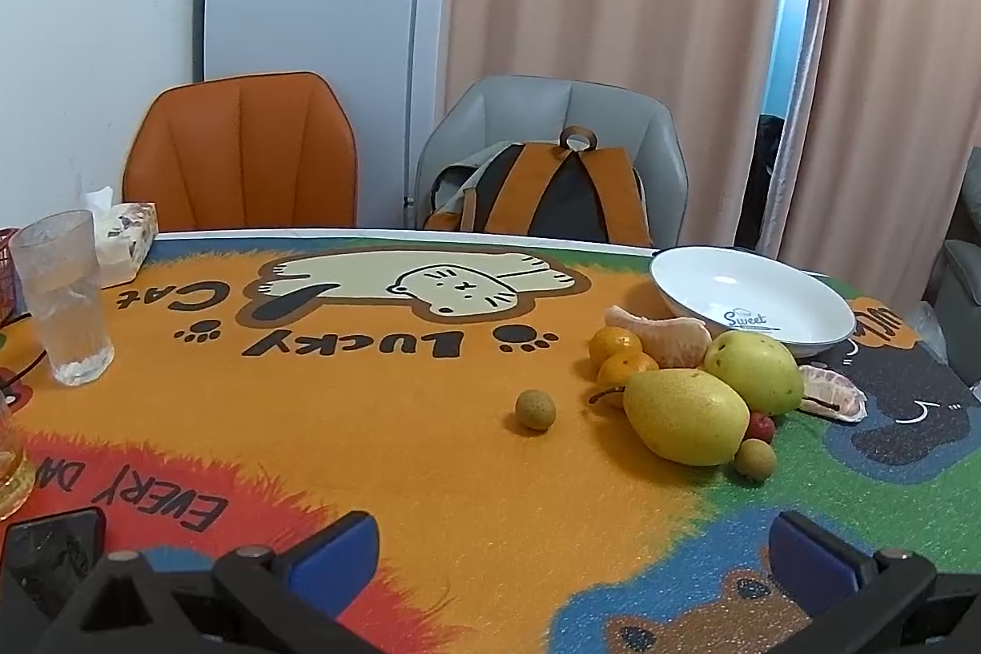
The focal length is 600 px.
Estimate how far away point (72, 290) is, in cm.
32.4
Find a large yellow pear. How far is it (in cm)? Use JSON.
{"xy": [690, 416], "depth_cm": 35.6}
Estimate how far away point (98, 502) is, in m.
0.273
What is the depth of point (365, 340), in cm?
46.7
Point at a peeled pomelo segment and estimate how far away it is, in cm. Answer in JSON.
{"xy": [672, 341], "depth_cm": 44.8}
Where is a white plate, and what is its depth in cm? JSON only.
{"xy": [721, 286], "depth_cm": 61.4}
